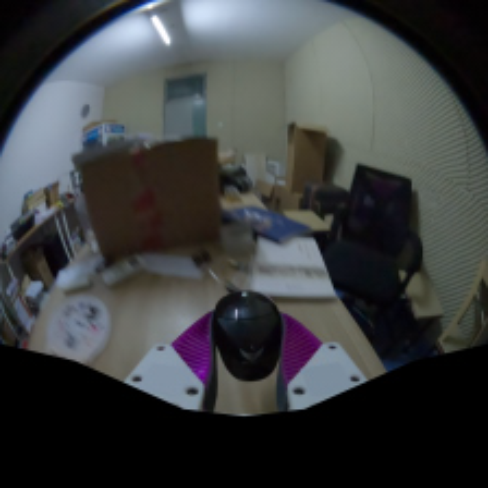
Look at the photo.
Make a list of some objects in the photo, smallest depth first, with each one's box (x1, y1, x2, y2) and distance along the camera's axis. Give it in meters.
white paper: [251, 266, 335, 298]; 0.404 m
white book: [251, 237, 335, 298]; 0.437 m
brown cardboard box: [81, 139, 220, 259]; 0.477 m
white paper: [139, 253, 203, 279]; 0.495 m
white paper: [257, 237, 327, 270]; 0.506 m
blue booklet: [224, 207, 312, 244]; 0.630 m
black office chair: [325, 166, 423, 318]; 1.004 m
brown cardboard box: [285, 124, 327, 194]; 1.790 m
brown cardboard box: [270, 185, 303, 211]; 2.416 m
brown cardboard box: [255, 179, 274, 200]; 2.846 m

